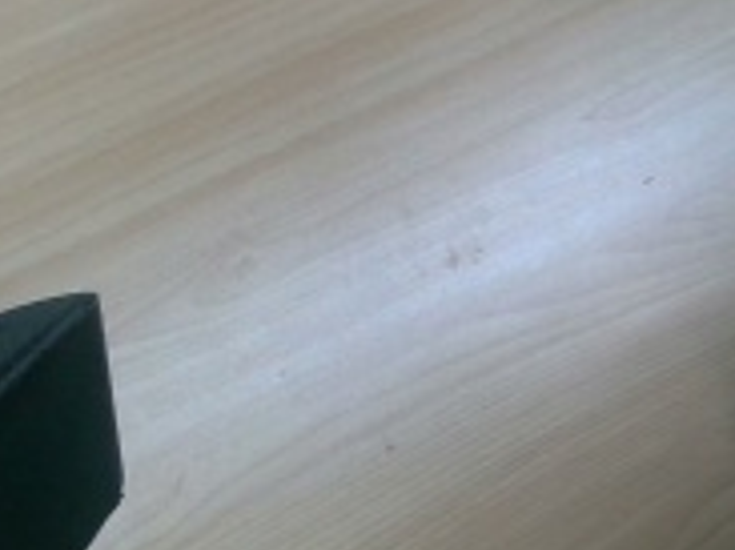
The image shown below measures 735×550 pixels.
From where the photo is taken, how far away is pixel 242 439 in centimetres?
33.6

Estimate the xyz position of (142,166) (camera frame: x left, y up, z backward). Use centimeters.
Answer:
(9.0, 4.4, -36.5)

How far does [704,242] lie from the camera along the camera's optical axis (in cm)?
35.4

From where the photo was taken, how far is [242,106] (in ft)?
1.22

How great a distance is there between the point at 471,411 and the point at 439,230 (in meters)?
0.07

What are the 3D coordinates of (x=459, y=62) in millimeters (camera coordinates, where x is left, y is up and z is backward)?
(-41, 92, -376)

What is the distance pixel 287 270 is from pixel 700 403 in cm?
17.4

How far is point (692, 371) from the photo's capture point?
0.34 metres

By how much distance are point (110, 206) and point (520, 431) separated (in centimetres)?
18.5

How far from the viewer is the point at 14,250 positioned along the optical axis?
356mm

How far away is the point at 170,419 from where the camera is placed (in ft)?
1.11

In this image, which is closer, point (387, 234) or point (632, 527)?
point (632, 527)

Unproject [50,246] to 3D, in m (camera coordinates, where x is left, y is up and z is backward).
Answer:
(0.123, 0.011, -0.356)

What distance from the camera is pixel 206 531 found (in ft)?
1.08

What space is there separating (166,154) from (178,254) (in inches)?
1.69

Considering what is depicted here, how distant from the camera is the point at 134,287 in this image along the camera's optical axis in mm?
352

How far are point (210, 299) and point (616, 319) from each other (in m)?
0.16

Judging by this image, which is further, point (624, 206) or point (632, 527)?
point (624, 206)

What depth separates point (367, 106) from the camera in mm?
371

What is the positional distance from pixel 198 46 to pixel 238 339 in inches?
5.02
